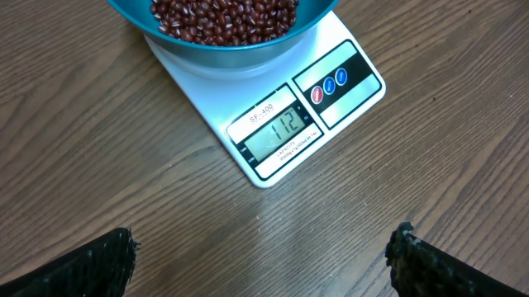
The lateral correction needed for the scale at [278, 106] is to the right.
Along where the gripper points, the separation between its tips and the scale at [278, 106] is 0.15 metres.
